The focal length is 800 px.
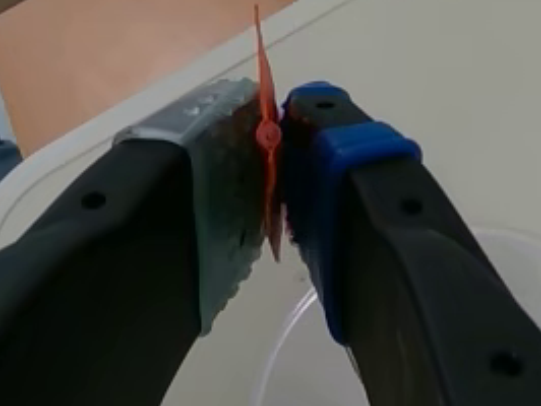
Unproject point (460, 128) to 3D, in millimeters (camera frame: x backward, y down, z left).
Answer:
(-318, -30, -77)

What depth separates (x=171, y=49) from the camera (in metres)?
0.733

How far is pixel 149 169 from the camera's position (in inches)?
3.94

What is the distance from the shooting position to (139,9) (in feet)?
2.553

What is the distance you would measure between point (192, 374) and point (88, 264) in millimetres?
227

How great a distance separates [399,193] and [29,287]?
1.65 inches

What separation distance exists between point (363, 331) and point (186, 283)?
2.5cm

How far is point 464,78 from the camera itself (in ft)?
1.081

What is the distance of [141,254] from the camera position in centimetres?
9.5

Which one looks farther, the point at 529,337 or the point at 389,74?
the point at 389,74

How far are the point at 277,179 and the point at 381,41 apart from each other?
23.9 centimetres

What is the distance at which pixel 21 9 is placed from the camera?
33.05 inches

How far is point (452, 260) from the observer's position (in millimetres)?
80

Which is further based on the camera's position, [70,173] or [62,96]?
[62,96]

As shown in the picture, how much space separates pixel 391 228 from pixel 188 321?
1.43 inches

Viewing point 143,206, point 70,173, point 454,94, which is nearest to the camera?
point 143,206

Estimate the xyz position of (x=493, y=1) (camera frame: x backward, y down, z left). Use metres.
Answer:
(-0.345, -0.091, -0.100)

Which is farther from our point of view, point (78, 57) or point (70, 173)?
point (78, 57)

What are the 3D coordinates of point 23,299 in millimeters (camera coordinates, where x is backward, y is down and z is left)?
(-77, 9, 22)

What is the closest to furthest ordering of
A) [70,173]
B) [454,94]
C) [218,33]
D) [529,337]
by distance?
[529,337], [454,94], [70,173], [218,33]

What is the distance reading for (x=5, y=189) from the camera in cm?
38.5

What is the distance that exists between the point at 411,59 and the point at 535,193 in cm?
8.6

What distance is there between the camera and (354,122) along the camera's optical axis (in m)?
0.112
